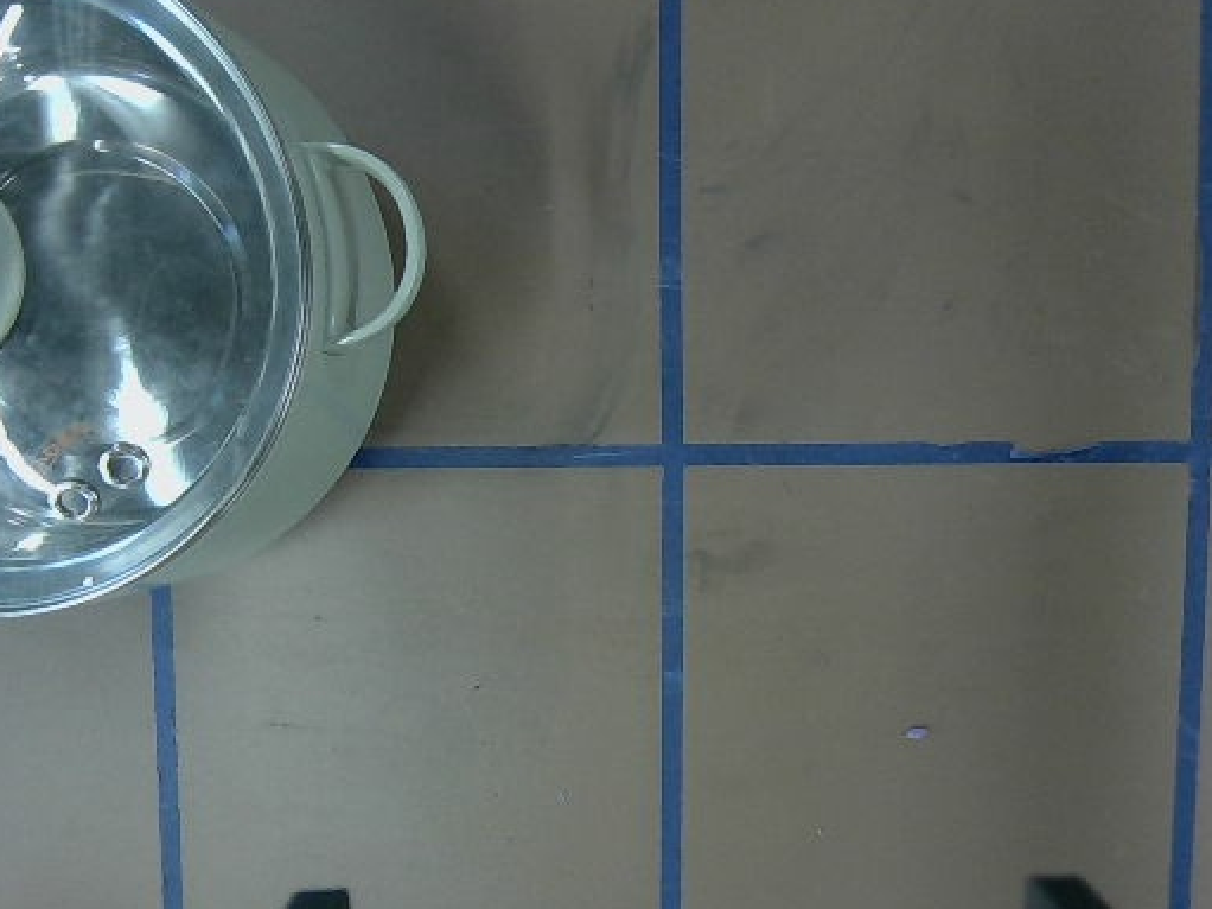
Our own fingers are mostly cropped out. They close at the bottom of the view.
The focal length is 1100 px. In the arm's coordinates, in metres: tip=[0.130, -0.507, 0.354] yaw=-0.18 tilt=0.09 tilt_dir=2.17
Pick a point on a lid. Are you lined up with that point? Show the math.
Lid: at (74, 264)
Where the gripper would land: (673, 600)
Gap right in the image ≈ -0.221 m
Gap up in the image ≈ 0.143 m
Image right, in the arm's axes = (cos(yaw), sin(yaw)) = (cos(-0.18), sin(-0.18)) = (0.984, -0.179)
Image up, in the arm's axes = (-sin(yaw), cos(yaw)) = (0.179, 0.984)
Move = gap right × image right + gap up × image up = -0.221 × (0.984, -0.179) + 0.143 × (0.179, 0.984) = (-0.192, 0.180) m
Goal = tip + move = (0.130, -0.507) + (-0.192, 0.180) = (-0.062, -0.327) m
Distance to move = √((-0.192)² + 0.180²) = 0.263 m
Lined up (within 0.02 m)? 0.263 ≥ 0.02, so no
